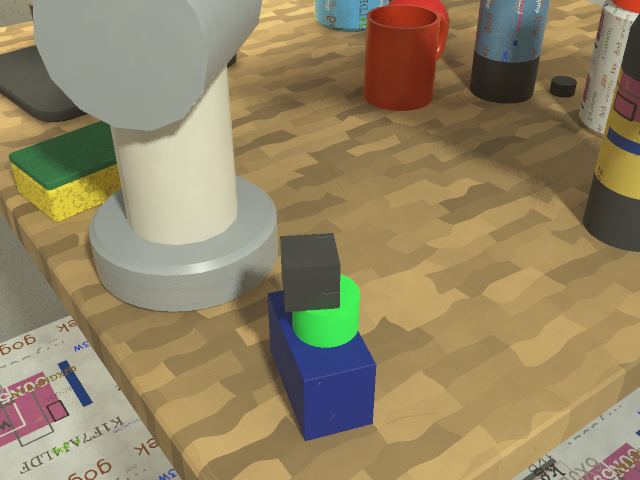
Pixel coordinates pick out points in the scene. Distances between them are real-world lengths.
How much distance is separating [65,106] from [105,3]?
0.334m

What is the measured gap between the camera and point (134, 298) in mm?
440

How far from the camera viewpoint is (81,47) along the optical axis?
361 millimetres

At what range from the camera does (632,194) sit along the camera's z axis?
472 mm

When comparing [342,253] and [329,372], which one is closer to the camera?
[329,372]

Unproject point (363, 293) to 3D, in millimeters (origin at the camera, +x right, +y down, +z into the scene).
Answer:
(27, 33, 459)

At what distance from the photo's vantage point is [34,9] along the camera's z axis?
354 mm

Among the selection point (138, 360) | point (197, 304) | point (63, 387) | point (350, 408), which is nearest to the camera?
point (350, 408)

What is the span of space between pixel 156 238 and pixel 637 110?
30.0 cm

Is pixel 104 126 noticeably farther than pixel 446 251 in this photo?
Yes

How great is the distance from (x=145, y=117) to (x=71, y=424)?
984mm

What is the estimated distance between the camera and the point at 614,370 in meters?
0.405

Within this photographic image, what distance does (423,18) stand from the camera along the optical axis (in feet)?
2.209

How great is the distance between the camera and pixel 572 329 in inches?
16.99

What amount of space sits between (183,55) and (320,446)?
201mm

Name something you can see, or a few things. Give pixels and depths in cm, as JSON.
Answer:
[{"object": "mug", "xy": [402, 55], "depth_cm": 63.8}, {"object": "sponge", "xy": [68, 171], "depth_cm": 51.5}]

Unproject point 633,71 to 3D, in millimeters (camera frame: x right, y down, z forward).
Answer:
(187, -101, 441)

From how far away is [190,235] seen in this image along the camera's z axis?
439mm
